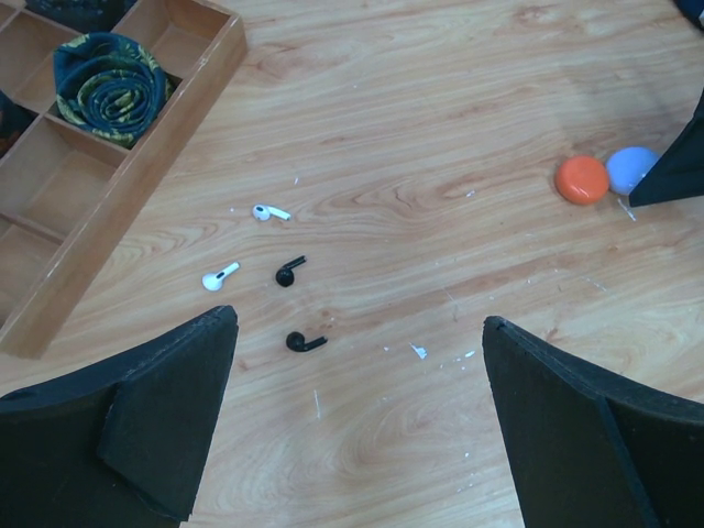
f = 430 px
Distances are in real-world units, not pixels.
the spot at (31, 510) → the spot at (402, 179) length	376 millimeters
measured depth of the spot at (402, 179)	408 millimeters
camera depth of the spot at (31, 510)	63 millimeters
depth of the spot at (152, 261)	365 millimeters
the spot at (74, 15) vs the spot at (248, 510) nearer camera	the spot at (248, 510)
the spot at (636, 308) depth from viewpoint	382 millimeters
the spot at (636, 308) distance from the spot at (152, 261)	429 millimeters
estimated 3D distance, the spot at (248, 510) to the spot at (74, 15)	433 millimeters
